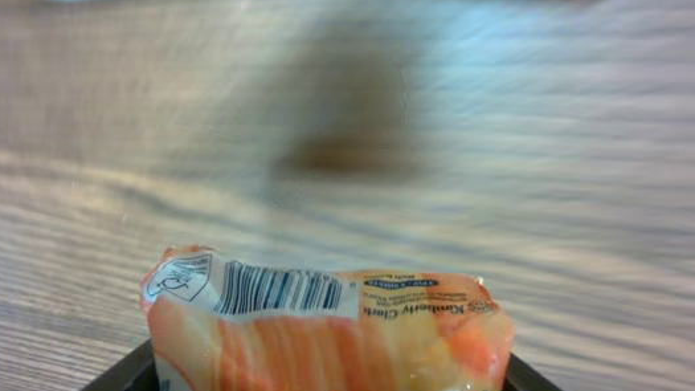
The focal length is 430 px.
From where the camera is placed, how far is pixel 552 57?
14.8 centimetres

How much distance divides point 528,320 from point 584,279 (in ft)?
0.084

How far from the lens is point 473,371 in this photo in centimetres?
6.5

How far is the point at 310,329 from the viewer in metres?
0.064

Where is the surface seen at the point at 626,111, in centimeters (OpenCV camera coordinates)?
(9.4, -2.8, 15.0)

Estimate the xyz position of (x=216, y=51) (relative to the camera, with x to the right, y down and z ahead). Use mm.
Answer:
(-49, -53, 156)

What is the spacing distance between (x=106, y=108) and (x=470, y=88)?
139 mm

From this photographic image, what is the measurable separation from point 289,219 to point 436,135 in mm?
64

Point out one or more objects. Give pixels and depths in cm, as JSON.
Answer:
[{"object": "orange-and-white packet", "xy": [339, 351], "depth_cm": 6.3}, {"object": "black barcode", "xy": [282, 290], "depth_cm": 6.8}]

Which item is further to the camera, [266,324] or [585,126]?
[585,126]

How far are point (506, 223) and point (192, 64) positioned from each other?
131 millimetres

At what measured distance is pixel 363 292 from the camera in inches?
2.75

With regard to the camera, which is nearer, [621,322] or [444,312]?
[444,312]

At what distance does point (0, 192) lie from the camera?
0.581 feet

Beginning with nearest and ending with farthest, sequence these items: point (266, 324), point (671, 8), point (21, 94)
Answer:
point (266, 324)
point (671, 8)
point (21, 94)

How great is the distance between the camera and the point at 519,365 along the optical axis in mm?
75

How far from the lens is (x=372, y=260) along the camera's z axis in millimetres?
170

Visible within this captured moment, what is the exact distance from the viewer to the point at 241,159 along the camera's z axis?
0.540ft
